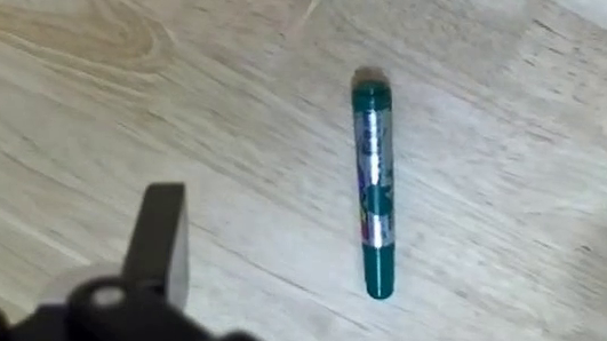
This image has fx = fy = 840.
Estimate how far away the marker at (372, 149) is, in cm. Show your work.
True size ≈ 12.2 cm
Edge pixels: (370, 67), (377, 298)
Size in pixels = √((377 - 370)² + (298 - 67)²) = 231 px
Distance = focal length × true size / size in pixels = 840 × 12.2 / 231 = 44.4 cm
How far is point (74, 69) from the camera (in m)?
0.446
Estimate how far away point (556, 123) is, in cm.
42.2
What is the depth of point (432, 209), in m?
0.444
